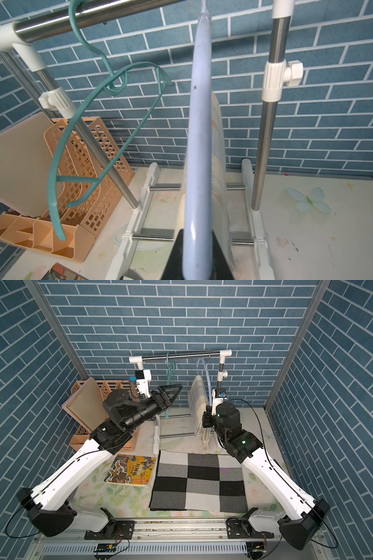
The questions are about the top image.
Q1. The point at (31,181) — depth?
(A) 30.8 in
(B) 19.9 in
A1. B

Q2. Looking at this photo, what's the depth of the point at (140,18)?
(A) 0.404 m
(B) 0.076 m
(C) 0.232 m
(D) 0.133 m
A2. A

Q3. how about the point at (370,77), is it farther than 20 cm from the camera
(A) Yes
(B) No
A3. A

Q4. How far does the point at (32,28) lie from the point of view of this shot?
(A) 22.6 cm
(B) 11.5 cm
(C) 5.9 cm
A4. A

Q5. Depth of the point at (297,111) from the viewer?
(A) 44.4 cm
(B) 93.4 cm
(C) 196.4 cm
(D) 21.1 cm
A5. A

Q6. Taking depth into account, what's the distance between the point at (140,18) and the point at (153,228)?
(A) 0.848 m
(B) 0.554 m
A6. B

